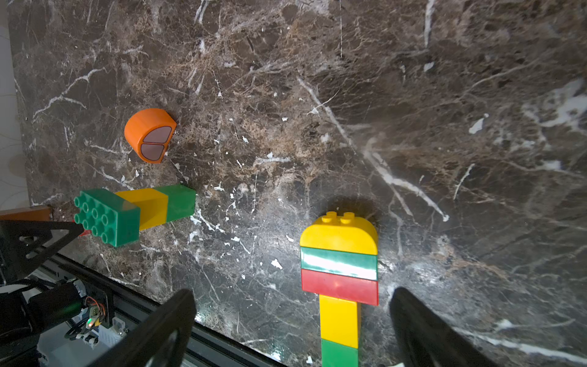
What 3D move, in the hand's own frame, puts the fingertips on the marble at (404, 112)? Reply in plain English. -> The fingertips will meet the marble at (404, 112) after a gripper-frame move of 89 mm right, 60 mm up and 112 mm forward.
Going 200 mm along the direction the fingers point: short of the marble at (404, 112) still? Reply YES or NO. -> NO
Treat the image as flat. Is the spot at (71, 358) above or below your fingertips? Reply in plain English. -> The spot at (71, 358) appears below the fingertips in the image.
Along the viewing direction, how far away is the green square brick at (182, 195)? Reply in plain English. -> Depth: 255 mm.
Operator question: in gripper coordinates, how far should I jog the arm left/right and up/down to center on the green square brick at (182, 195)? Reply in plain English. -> The gripper should go 139 mm left and 40 mm down.
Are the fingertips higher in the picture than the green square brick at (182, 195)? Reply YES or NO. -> NO.
